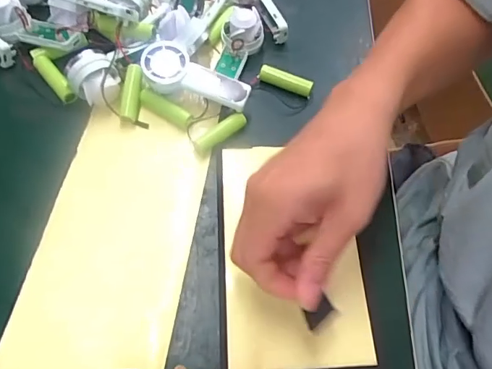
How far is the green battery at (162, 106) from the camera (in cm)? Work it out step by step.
Endpoints: (140, 93), (189, 122)
True span: about 4.9 cm
Apparent span = sqrt((189 - 140)^2 + (122 - 93)^2) = 57 px
Focal length: about 440 px
Depth = focal length * true span / apparent span = 440 * 4.9 / 57 = 37.8 cm
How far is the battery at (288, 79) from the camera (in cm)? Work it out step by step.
Endpoints: (259, 71), (311, 90)
True span: about 5.1 cm
Apparent span = sqrt((311 - 259)^2 + (90 - 71)^2) = 55 px
Depth = focal length * true span / apparent span = 440 * 5.1 / 55 = 40.8 cm
